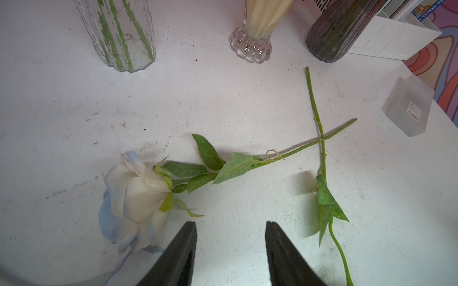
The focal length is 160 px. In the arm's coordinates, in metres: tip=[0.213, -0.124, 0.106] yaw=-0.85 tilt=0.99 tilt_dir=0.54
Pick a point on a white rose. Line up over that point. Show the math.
White rose: at (131, 216)
Going straight down, the gripper lands at: (206, 232)
Error right in the picture ≈ -0.065 m
Error up in the picture ≈ 0.009 m
Picture right, in the arm's axes = (cos(yaw), sin(yaw)) = (cos(-0.85), sin(-0.85)) = (0.660, -0.751)
Picture up, in the arm's axes = (-sin(yaw), cos(yaw)) = (0.751, 0.660)
Move = error right * picture right + error up * picture up = -0.065 * (0.660, -0.751) + 0.009 * (0.751, 0.660) = (-0.036, 0.055) m
Goal = tip + move = (0.213, -0.124) + (-0.036, 0.055) = (0.177, -0.069) m
Length of the move = sqrt((-0.036)^2 + 0.055^2) = 0.066 m
Lined up to begin with (within 0.02 m)? 0.066 >= 0.02, so no
